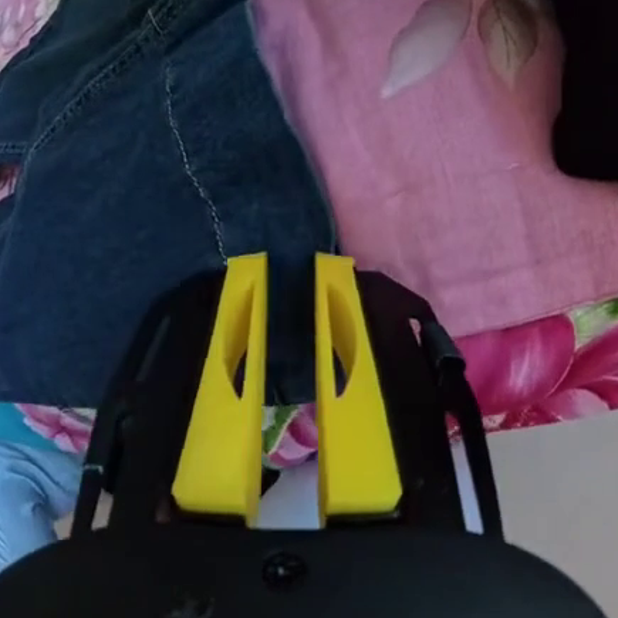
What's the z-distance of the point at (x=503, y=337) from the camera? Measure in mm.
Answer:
174 mm
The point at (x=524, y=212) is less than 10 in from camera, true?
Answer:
Yes
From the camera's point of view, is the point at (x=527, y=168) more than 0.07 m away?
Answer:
Yes
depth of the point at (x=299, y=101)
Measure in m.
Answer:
0.191 m
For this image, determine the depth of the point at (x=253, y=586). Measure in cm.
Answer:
4.7 cm
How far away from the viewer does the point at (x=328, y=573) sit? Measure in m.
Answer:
0.049 m
